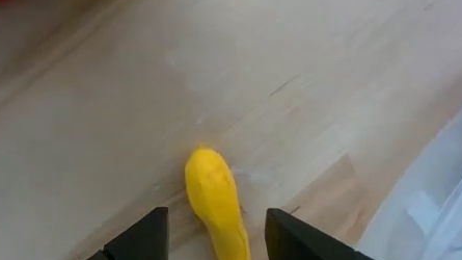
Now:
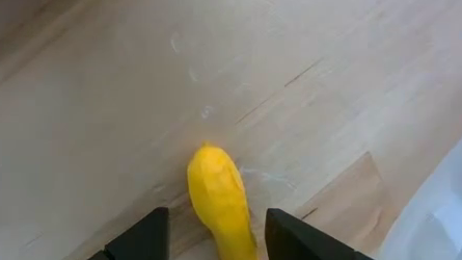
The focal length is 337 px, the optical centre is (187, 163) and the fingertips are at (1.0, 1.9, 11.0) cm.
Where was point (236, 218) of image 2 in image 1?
[228, 215]
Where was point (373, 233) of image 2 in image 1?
[353, 227]
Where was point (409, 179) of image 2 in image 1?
[384, 179]
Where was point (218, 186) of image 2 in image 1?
[212, 185]
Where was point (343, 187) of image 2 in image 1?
[323, 186]
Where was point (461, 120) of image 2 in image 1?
[428, 126]
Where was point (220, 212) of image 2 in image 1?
[214, 209]
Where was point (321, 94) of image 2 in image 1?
[303, 101]
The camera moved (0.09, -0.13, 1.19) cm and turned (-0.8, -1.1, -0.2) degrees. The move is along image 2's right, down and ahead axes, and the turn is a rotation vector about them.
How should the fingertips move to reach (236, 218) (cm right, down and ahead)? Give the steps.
In image 1: (228, 215)
Lens distortion: small
Without the rotation = (228, 215) rotated by (0.8, 1.1, 0.2) degrees = (234, 210)
Parallax in y = 210 - 218 = -8 px, too small to triangulate
Depth ≈ 10.2 cm
Right of the camera = (x - centre x) * depth / focal length = (236 - 187) * 10.2 / 337 = 1.5 cm
Down from the camera = (y - centre y) * depth / focal length = (218 - 163) * 10.2 / 337 = 1.7 cm
Offset = (right, down, depth) - fingertips = (1.5, 1.7, 10.2) - (1.0, 1.9, 11.0) = (0.5, -0.2, -0.8) cm
If I closed now, would that point be between the fingertips? yes
